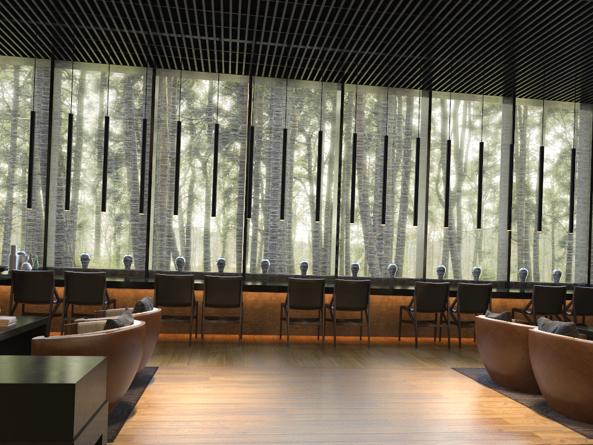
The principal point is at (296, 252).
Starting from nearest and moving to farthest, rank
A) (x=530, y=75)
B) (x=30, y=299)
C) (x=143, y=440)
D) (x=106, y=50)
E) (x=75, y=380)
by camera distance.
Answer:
(x=75, y=380) → (x=143, y=440) → (x=30, y=299) → (x=106, y=50) → (x=530, y=75)

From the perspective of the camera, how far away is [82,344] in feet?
9.90

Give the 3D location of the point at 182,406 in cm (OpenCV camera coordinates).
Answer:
(-80, 108, 362)

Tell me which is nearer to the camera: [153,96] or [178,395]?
[178,395]

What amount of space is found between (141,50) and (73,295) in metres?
4.09

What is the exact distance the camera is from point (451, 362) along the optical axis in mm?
5550

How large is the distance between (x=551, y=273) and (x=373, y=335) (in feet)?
12.6

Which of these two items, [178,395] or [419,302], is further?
[419,302]

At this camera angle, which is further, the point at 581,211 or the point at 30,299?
the point at 581,211

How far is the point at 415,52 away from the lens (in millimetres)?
7166

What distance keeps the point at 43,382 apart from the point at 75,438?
0.90 feet

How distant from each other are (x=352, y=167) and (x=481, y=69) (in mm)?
2523

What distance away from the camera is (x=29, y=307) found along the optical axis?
6586mm

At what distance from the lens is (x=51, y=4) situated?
21.4ft

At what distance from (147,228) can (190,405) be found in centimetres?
480

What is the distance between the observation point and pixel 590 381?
11.3 feet

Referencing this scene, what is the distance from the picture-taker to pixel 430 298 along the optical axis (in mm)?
6511

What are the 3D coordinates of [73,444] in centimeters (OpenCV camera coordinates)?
(-92, 79, 212)

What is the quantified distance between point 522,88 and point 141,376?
741 centimetres

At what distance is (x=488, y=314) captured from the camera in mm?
4686

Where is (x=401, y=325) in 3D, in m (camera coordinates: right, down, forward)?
(1.41, 0.97, 6.90)

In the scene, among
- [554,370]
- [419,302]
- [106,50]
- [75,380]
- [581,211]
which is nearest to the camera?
[75,380]

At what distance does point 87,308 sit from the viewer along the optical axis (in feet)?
21.9
